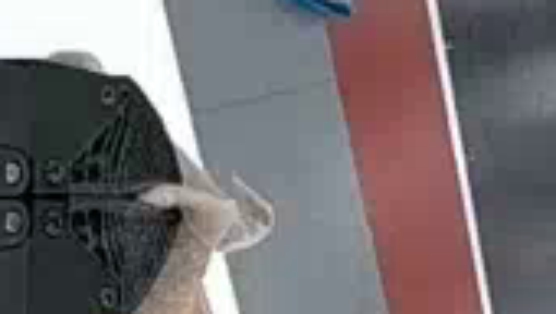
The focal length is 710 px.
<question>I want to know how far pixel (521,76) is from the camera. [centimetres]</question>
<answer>397.7</answer>
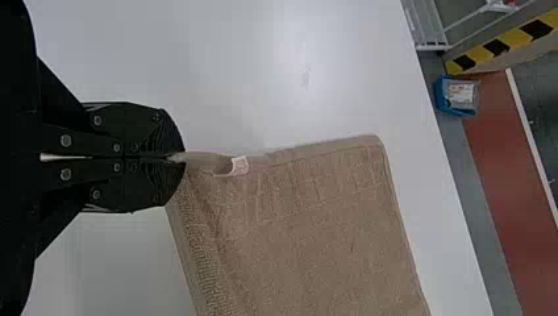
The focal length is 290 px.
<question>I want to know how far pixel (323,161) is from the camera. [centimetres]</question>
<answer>35.7</answer>
